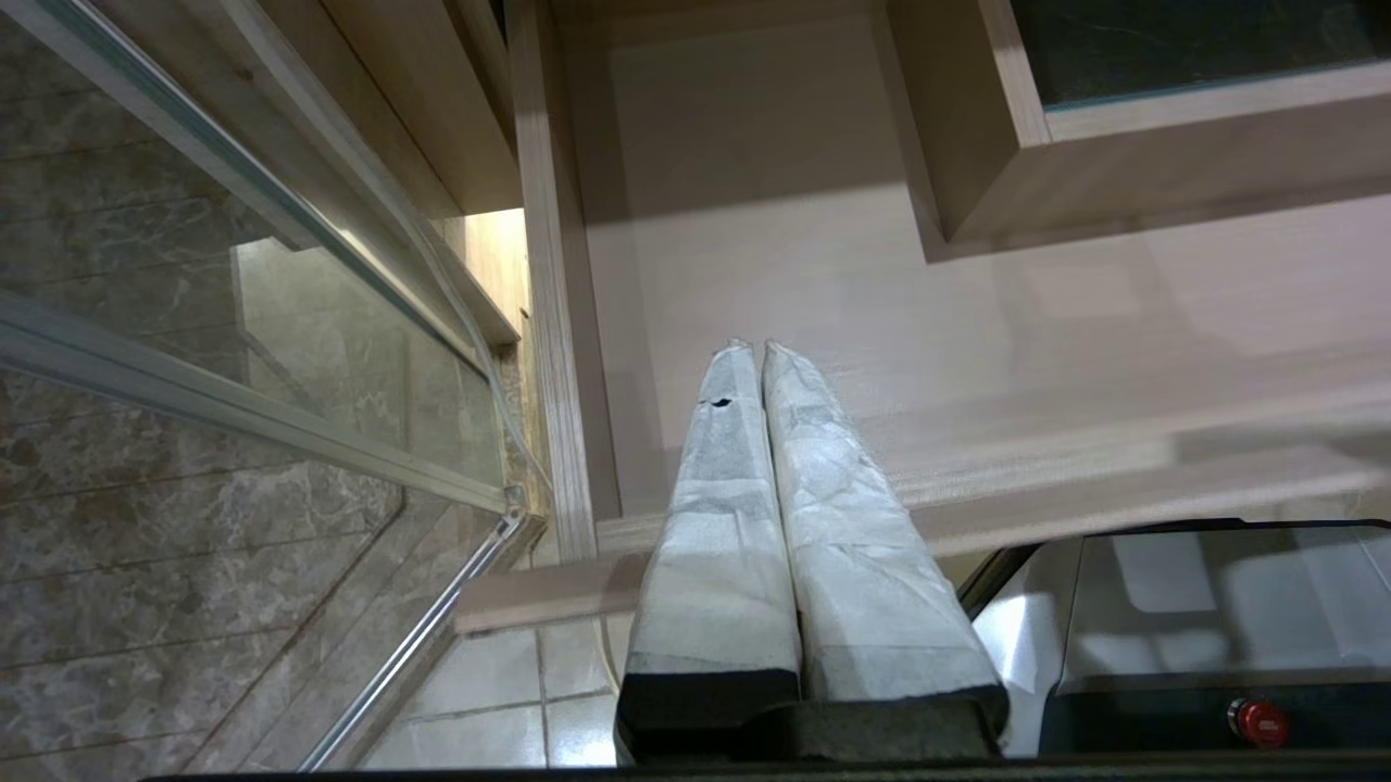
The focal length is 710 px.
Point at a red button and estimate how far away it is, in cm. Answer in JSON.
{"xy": [1257, 720], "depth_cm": 41.0}
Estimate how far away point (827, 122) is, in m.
0.49
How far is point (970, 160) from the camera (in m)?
0.41
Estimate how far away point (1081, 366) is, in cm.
44.5
